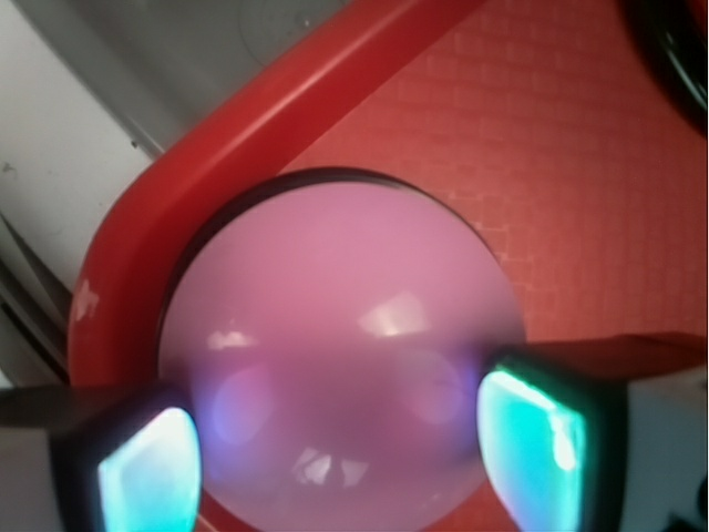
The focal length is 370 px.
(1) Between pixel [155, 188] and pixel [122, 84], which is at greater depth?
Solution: pixel [122, 84]
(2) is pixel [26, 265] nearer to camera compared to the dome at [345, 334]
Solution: no
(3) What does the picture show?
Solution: A close-up from a gripper shows its two glowing fingers around a shiny pink dome on a red textured surface with a raised red rim.
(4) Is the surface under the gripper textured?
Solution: Yes, it is.
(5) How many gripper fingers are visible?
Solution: Two fingers.
